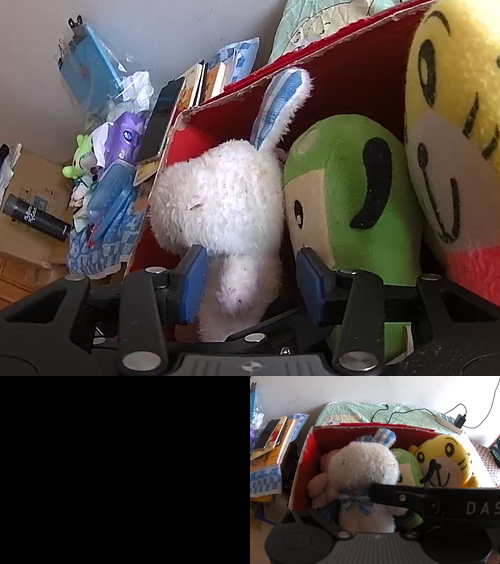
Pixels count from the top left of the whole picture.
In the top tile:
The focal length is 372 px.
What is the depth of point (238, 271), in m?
0.157
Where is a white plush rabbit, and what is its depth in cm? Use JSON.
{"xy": [223, 204], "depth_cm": 16.3}
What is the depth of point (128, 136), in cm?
76.2
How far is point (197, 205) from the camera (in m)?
0.164
